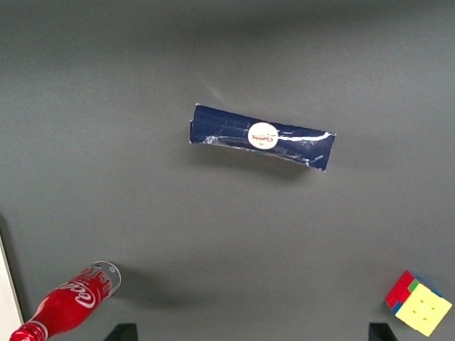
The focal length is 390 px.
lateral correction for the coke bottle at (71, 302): left
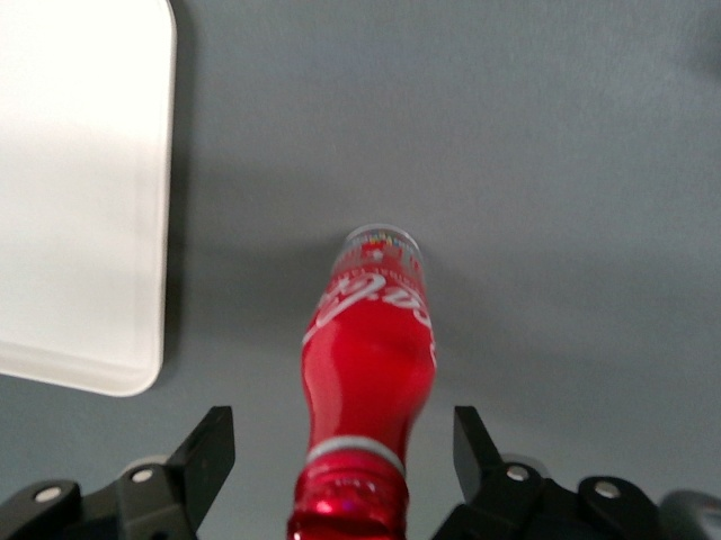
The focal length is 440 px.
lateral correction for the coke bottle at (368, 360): right
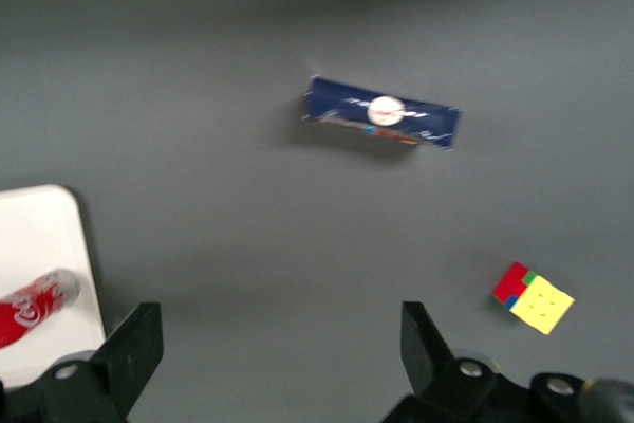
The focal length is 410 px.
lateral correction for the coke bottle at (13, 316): left
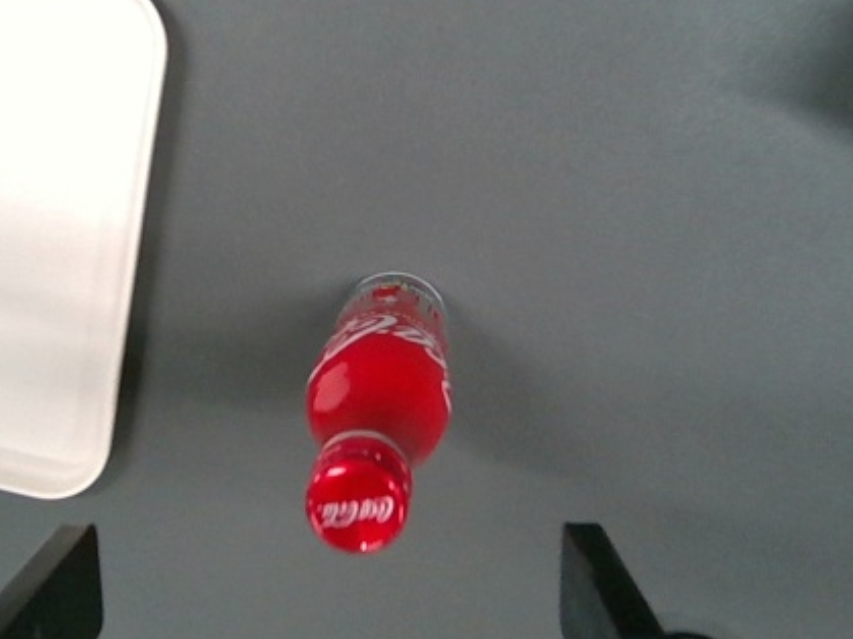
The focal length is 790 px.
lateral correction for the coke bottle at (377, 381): right
